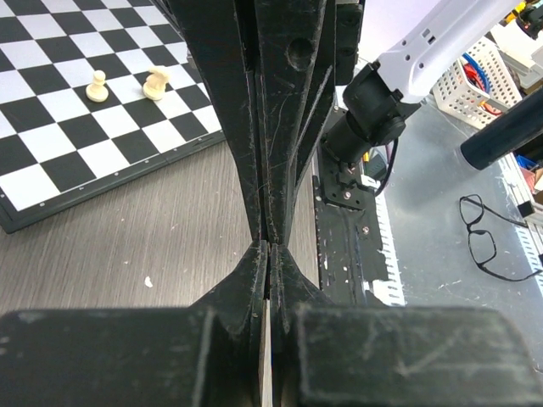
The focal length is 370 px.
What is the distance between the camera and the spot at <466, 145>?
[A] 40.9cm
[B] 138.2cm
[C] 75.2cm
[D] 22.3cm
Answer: C
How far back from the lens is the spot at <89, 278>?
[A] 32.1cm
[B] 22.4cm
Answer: A
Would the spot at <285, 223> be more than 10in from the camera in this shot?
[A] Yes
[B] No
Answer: B
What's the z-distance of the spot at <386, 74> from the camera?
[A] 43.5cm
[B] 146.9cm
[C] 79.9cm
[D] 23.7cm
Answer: A
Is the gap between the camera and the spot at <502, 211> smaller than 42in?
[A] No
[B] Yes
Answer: B
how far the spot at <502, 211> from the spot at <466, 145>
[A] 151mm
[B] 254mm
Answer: A
